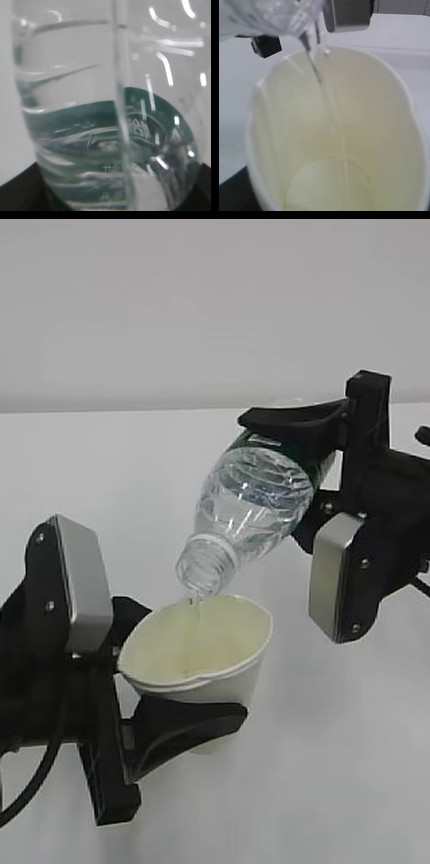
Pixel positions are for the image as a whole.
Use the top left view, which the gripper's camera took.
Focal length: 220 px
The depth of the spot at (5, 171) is 29 cm.
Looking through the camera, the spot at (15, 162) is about 29 cm away.
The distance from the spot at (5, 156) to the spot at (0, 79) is 10 cm.
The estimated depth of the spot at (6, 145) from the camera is 29 cm.
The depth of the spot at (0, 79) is 31 cm.
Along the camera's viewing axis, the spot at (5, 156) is 29 cm out.
